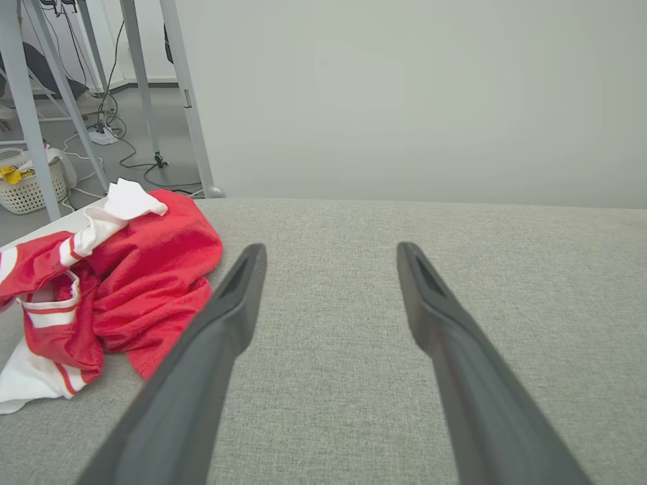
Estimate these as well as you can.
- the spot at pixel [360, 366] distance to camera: 23.1 cm.
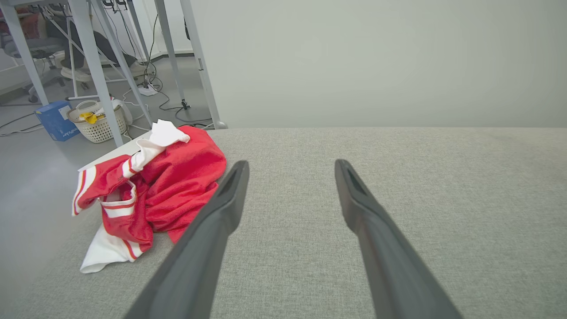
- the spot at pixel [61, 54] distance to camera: 157.6 cm.
